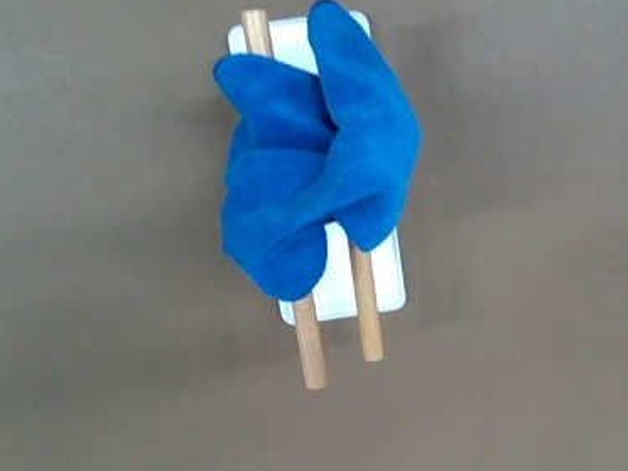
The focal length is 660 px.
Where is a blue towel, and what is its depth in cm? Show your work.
Location: (338, 166)
Endpoints: (245, 55), (358, 246)
Size in the image = √((358 − 245)² + (246 − 55)²) = 222 px
Real size ≈ 12.4 cm
Distance = focal length × real size / size in the image = 660 × 12.4 / 222 = 36.9 cm
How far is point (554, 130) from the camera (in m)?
0.536
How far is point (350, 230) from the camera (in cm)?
37.3
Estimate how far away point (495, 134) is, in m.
0.532
